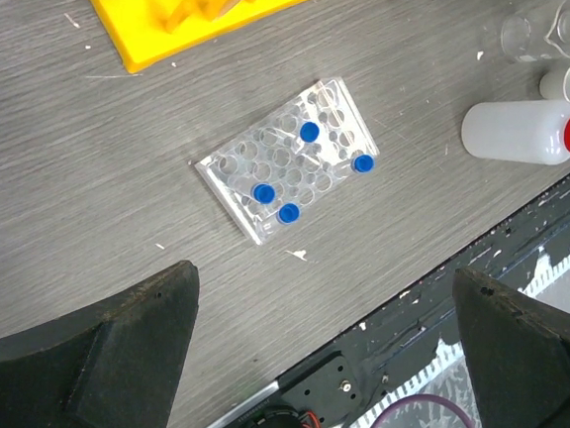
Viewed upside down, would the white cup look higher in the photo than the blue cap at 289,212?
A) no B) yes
A
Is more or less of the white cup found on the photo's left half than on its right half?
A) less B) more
A
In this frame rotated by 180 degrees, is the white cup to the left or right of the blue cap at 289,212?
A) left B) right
A
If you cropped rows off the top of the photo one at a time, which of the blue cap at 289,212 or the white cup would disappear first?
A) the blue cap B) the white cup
B
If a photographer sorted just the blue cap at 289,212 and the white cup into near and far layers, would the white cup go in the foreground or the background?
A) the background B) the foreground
A
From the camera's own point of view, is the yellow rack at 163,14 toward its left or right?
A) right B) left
B
